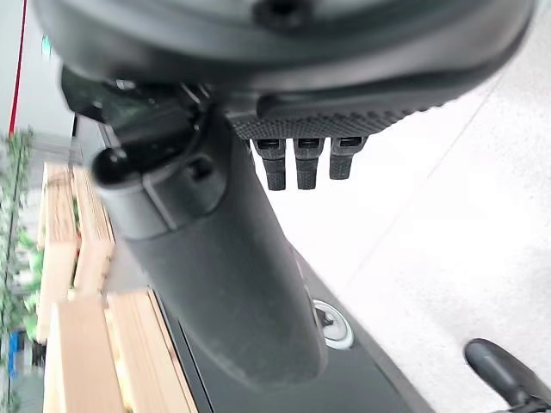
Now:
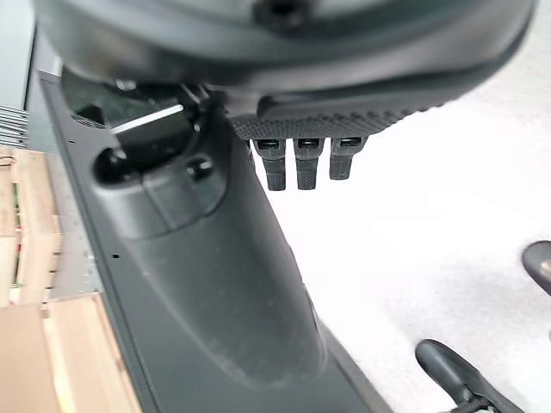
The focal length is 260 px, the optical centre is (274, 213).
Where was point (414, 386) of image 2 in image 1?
[464, 391]
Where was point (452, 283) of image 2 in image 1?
[501, 280]
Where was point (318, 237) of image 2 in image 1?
[353, 238]
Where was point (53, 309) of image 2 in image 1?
[112, 301]
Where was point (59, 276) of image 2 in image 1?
[111, 279]
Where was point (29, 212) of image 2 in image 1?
[86, 221]
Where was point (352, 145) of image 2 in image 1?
on the gripper
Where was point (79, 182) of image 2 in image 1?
hidden
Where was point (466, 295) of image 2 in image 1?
[516, 292]
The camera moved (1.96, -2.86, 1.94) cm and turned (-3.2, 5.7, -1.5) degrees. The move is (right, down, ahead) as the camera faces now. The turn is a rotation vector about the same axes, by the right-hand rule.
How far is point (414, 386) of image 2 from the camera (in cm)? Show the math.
Match in image 1: (464, 391)
Lens distortion: small
With the camera's turn undone = (464, 391) rotated by (3.2, -5.7, 1.5) degrees = (417, 365)
Parallax in y = 365 - 386 = -21 px
Pixels from centre = 365 - 213 = 152 px
Depth = (focal length * move down - pixels from centre * move ahead) / parallax = (260 * (-2.86) - 152 * 1.94) / (-21) = (-743.6 - 294.88) / (-21) = -1038.48 / (-21) = 49.5 cm
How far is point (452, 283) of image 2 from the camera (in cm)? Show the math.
Match in image 1: (501, 280)
Lens distortion: small
With the camera's turn undone = (501, 280) rotated by (3.2, -5.7, 1.5) degrees = (455, 265)
Parallax in y = 265 - 283 = -18 px
Pixels from centre = 265 - 213 = 52 px
Depth = (focal length * move down - pixels from centre * move ahead) / parallax = (260 * (-2.86) - 52 * 1.94) / (-18) = (-743.6 - 100.88) / (-18) = -844.48 / (-18) = 46.9 cm
